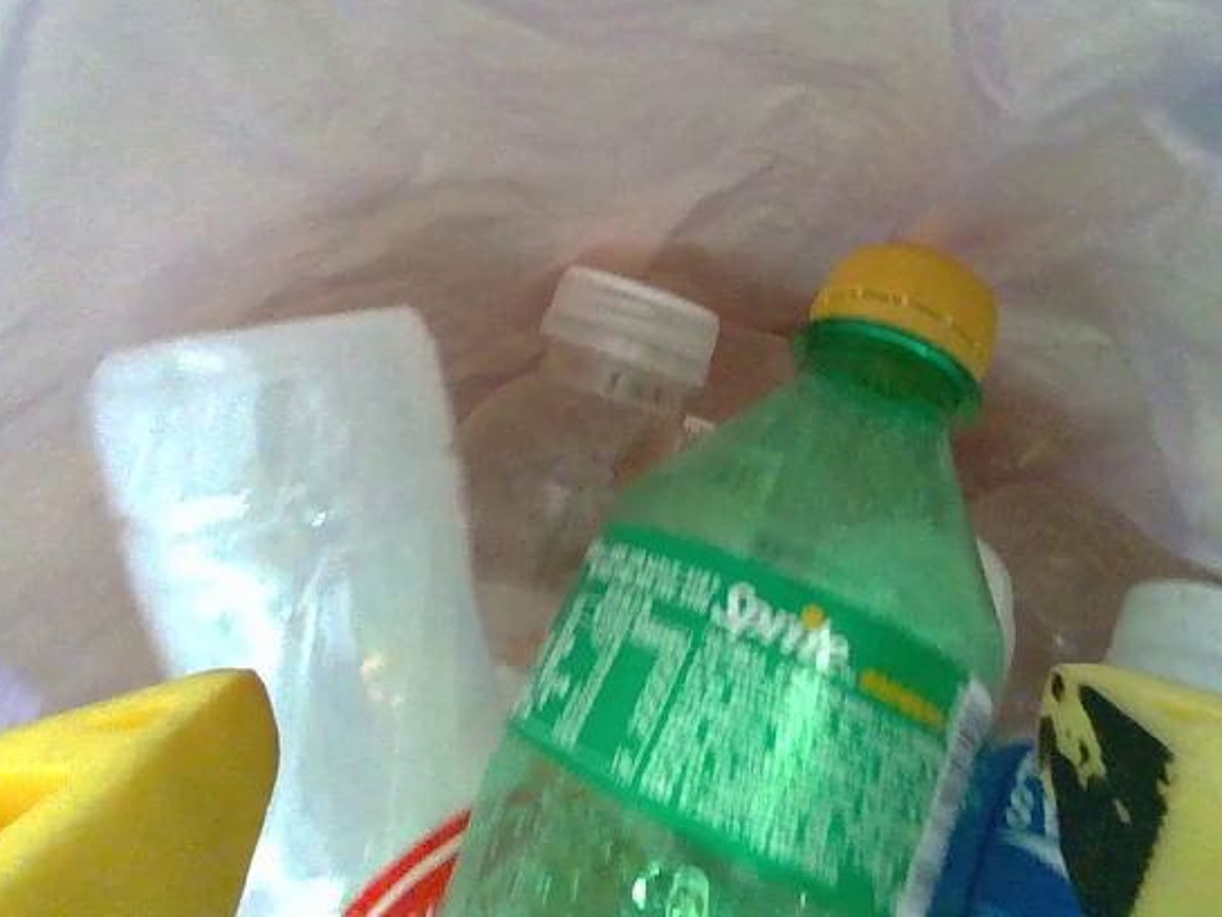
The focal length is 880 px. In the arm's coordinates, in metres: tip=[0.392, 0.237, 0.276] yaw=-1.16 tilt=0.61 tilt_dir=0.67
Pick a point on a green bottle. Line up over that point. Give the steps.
Green bottle: pixel (785, 693)
Where the gripper would land: (669, 692)
Offset right in the image: about 0.014 m
Offset up in the image: about 0.000 m
Image right, in the arm's axes = (cos(yaw), sin(yaw)) = (cos(-1.16), sin(-1.16)) = (0.399, -0.917)
Image up, in the arm's axes = (-sin(yaw), cos(yaw)) = (0.917, 0.399)
Move = offset right * image right + offset up * image up = 0.014 * (0.399, -0.917) + 0.000 * (0.917, 0.399) = (0.006, -0.013) m
Target = tip + move = (0.392, 0.237) + (0.006, -0.013) = (0.398, 0.224) m
Length of the move = sqrt(0.006^2 + (-0.013)^2) = 0.014 m
Lined up to begin with (within 0.02 m)? 0.014 < 0.02, so yes
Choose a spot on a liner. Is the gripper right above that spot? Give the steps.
Liner: pixel (608, 43)
Where the gripper would land: (669, 692)
Offset right in the image: about -0.005 m
Offset up in the image: about 0.076 m
Image right, in the arm's axes = (cos(yaw), sin(yaw)) = (cos(-1.16), sin(-1.16)) = (0.399, -0.917)
Image up, in the arm's axes = (-sin(yaw), cos(yaw)) = (0.917, 0.399)
Move = offset right * image right + offset up * image up = -0.005 * (0.399, -0.917) + 0.076 * (0.917, 0.399) = (0.068, 0.035) m
Target = tip + move = (0.392, 0.237) + (0.068, 0.035) = (0.460, 0.272) m
Length of the move = sqrt(0.068^2 + 0.035^2) = 0.076 m
Lined up (within 0.02 m)? 0.076 >= 0.02, so no
